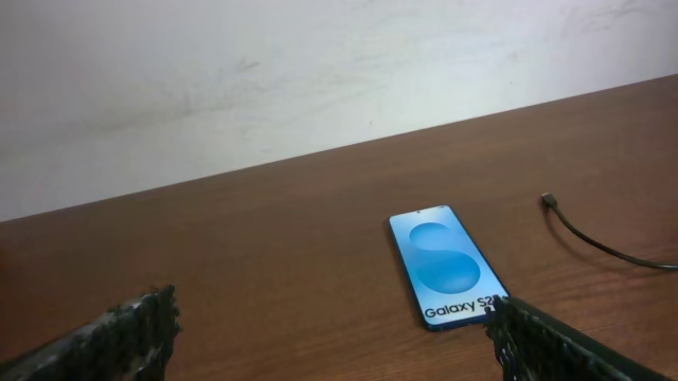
In this image, the depth of the phone @ [456, 282] is roughly 30.7 cm.
Edge to edge, the phone @ [456, 282] spans 7.5 cm.
